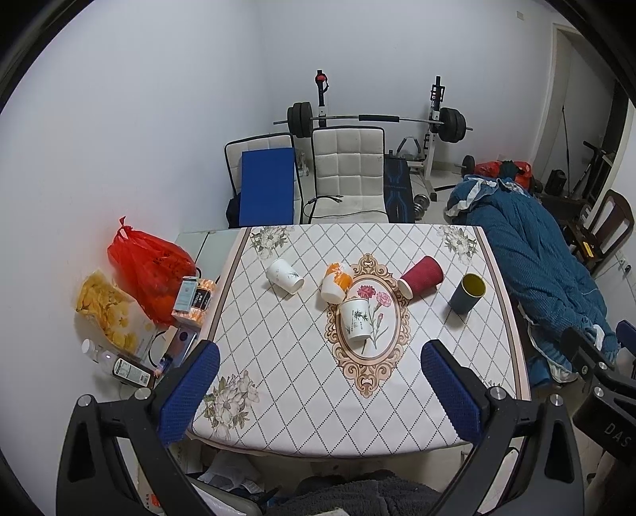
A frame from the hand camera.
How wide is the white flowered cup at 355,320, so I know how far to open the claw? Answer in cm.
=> 6.8 cm.
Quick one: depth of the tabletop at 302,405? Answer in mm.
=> 477 mm.
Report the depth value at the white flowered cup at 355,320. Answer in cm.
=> 53.4 cm.
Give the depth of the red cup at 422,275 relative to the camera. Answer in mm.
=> 577 mm.
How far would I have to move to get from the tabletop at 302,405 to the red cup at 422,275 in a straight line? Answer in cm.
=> 42.3 cm.
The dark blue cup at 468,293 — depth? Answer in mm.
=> 492 mm.
